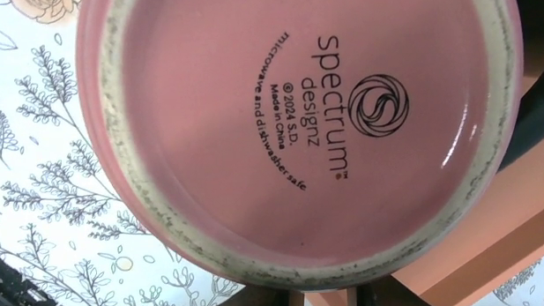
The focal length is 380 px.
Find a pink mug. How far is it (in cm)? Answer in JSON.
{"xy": [300, 106], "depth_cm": 6.9}
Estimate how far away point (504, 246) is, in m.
0.226
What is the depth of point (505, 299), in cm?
27.4
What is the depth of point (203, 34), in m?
0.063
